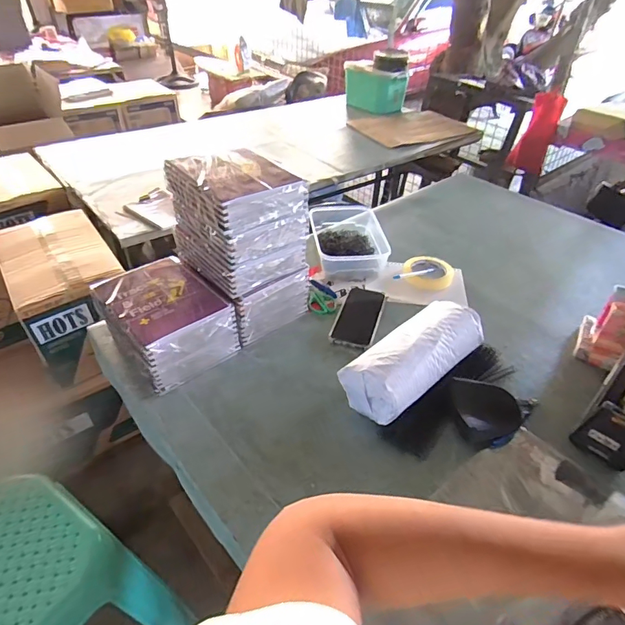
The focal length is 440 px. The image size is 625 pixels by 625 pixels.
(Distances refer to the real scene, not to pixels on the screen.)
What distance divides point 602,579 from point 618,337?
65.1 cm

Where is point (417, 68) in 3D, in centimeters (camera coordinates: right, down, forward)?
(60.7, -141.1, 253.9)

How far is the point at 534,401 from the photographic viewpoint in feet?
2.333

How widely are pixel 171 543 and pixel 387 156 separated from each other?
1.778 metres

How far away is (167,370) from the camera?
0.705 m

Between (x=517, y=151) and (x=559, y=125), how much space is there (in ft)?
0.888

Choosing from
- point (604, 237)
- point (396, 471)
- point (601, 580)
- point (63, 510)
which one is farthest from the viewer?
point (604, 237)

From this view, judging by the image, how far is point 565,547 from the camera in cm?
25.5

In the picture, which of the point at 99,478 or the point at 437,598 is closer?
the point at 437,598

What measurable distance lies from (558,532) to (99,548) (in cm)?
80.0

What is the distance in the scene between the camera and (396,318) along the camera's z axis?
2.834 ft

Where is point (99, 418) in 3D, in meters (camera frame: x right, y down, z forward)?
(-0.679, 0.338, 1.404)

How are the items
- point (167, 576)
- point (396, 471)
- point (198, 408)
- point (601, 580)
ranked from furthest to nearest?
1. point (167, 576)
2. point (198, 408)
3. point (396, 471)
4. point (601, 580)

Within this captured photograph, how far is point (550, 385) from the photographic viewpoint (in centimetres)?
76.1

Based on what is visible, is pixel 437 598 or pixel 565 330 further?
pixel 565 330

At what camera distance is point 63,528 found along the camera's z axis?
2.630 feet

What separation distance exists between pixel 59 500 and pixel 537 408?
0.881 m

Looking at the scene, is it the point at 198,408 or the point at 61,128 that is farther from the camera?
the point at 61,128

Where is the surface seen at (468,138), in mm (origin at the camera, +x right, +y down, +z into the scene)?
(775, -861, 2180)

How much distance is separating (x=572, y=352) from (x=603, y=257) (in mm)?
400

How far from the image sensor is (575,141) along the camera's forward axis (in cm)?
209.6

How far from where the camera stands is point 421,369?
0.655 metres

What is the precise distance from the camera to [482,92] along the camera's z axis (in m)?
2.441
